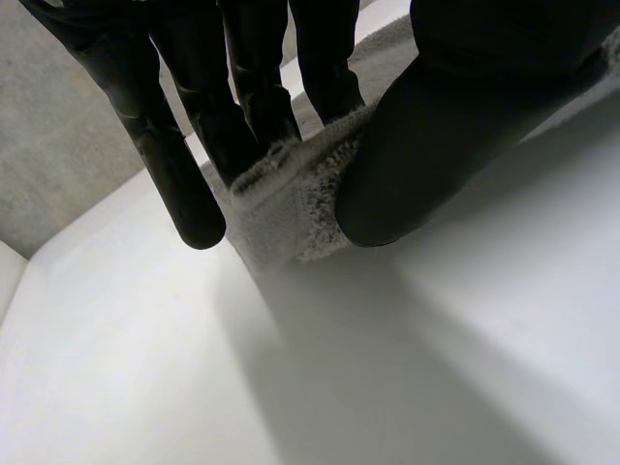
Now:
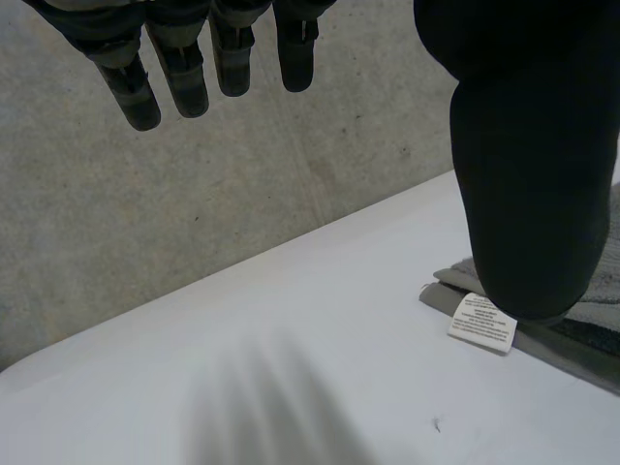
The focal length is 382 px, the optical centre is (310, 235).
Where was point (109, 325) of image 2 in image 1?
[112, 197]
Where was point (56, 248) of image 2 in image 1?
[30, 134]
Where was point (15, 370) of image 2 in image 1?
[43, 253]
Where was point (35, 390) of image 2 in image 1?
[72, 258]
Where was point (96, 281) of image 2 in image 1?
[83, 160]
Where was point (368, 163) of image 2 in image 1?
out of view
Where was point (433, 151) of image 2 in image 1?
out of view
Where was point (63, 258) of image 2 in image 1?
[41, 143]
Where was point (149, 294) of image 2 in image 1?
[139, 164]
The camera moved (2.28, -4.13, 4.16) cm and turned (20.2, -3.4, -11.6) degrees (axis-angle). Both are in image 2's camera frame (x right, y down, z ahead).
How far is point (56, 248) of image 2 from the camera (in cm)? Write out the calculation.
In image 1: (30, 134)
Lens distortion: small
With the camera's turn undone = (30, 134) rotated by (-20.2, 3.4, 11.6) degrees = (87, 224)
Disparity in x = 87 - 56 = 31 px
Pixels from centre = 87 - 310 = -223 px
Depth = (focal length * move right - pixels from centre * move ahead) / disparity = (382 * 2.28 - (-223) * 4.16) / 31 = (870.96 - (-927.68)) / 31 = 1798.64 / 31 = 58.0 cm
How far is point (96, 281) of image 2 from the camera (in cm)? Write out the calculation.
In image 1: (83, 160)
Lens distortion: small
With the camera's turn undone = (83, 160) rotated by (-20.2, 3.4, 11.6) degrees = (123, 256)
Disparity in x = 123 - 96 = 27 px
Pixels from centre = 123 - 310 = -187 px
Depth = (focal length * move right - pixels from centre * move ahead) / disparity = (382 * 2.28 - (-187) * 4.16) / 27 = (870.96 - (-777.92)) / 27 = 1648.88 / 27 = 61.1 cm
